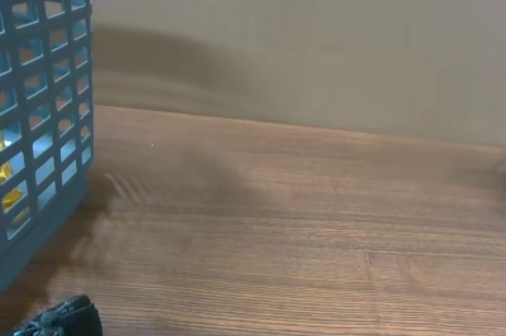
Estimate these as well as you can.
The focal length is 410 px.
With respect to the gripper tips, the lateral displacement of the grey basket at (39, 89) is 20 cm to the left.
From the lens, the grey basket is about 29 cm away.
